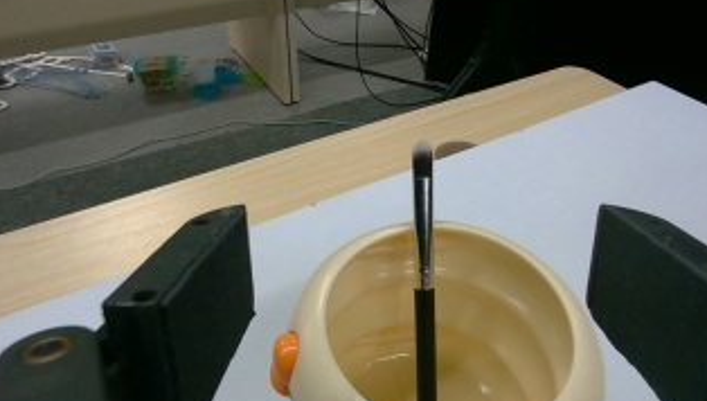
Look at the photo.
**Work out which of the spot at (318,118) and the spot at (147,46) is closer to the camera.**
The spot at (318,118)

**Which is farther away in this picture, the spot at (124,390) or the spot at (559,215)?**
The spot at (559,215)

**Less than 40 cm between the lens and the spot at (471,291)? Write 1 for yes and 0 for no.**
1

